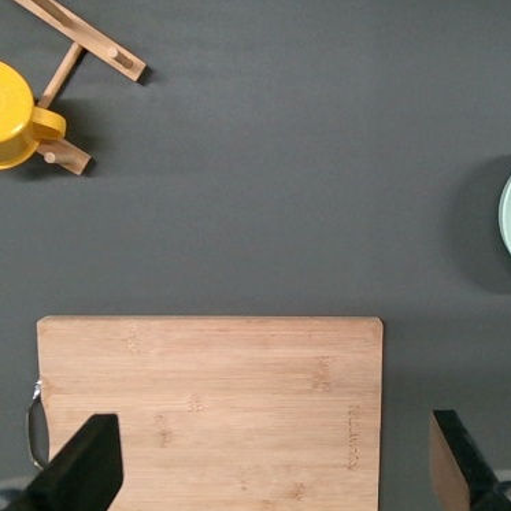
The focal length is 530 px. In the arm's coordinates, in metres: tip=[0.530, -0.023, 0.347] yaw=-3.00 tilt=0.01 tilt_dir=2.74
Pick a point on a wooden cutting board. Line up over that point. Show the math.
Wooden cutting board: at (250, 414)
Going straight down, the gripper lands at: (297, 275)
Offset right in the picture ≈ -0.049 m
Offset up in the picture ≈ -0.134 m
Picture right, in the arm's axes = (cos(yaw), sin(yaw)) = (cos(-3.00), sin(-3.00)) = (-0.990, -0.141)
Picture up, in the arm's axes = (-sin(yaw), cos(yaw)) = (0.141, -0.990)
Move = offset right * picture right + offset up * picture up = -0.049 * (-0.990, -0.141) + (-0.134) * (0.141, -0.990) = (0.030, 0.140) m
New position = tip + move = (0.530, -0.023) + (0.030, 0.140) = (0.560, 0.117) m
Length of the move = sqrt(0.030^2 + 0.140^2) = 0.143 m
Lined up before the move (within 0.02 m)? 0.143 >= 0.02, so no
